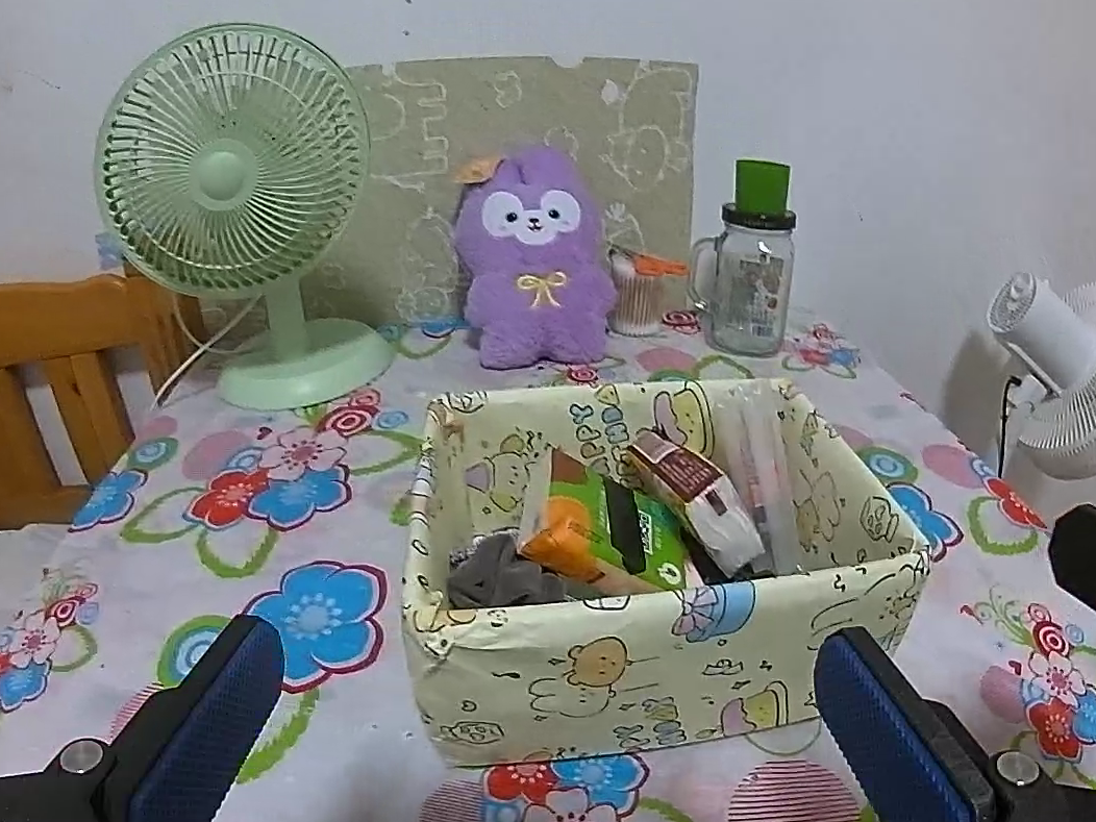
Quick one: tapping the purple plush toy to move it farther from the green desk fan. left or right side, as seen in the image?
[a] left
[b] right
[a] left
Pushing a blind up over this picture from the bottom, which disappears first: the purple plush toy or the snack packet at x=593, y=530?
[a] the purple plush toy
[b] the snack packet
[b] the snack packet
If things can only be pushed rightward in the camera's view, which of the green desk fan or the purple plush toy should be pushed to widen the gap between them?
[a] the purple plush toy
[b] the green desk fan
[a] the purple plush toy
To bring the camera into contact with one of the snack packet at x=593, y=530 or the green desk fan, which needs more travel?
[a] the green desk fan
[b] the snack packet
[a] the green desk fan
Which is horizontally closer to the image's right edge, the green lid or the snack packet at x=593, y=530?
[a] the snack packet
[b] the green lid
[b] the green lid
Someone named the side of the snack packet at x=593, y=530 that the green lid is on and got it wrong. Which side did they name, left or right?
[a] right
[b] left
[b] left
